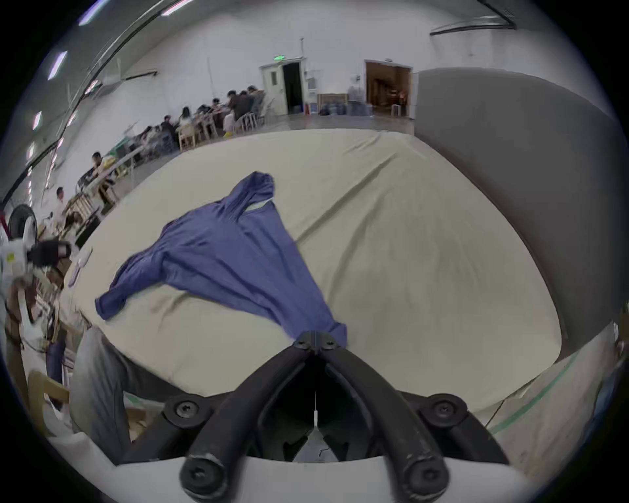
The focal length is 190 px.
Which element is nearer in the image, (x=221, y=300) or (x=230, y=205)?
(x=221, y=300)

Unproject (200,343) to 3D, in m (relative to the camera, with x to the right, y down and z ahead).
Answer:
(-0.179, 0.144, 0.232)

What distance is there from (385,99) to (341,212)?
7.817 metres

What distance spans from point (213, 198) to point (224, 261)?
32.1cm

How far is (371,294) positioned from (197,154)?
1468 mm

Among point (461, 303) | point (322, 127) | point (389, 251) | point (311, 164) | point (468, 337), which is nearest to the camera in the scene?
point (468, 337)

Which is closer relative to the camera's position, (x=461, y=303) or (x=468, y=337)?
(x=468, y=337)

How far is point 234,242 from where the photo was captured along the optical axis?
0.370 metres

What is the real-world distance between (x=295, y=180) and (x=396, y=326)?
49.4 centimetres

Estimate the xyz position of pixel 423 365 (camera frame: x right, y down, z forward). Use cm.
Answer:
(15.2, 15.9, 19.8)

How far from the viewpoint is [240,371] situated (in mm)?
208

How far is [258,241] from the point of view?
14.59 inches

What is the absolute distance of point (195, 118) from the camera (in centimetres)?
362.1

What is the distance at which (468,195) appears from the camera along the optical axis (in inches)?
18.87

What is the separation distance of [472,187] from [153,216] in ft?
4.028

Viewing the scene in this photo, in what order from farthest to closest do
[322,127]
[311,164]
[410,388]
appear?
1. [322,127]
2. [311,164]
3. [410,388]

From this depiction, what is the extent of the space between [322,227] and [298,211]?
8.7cm

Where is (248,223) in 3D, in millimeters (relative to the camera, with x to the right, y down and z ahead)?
(-154, -65, 415)

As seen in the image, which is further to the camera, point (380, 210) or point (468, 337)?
point (380, 210)

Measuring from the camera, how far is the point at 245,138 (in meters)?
1.165

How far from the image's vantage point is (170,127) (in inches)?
139.70

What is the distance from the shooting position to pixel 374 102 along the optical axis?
5.322m

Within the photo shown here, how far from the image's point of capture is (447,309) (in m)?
0.246
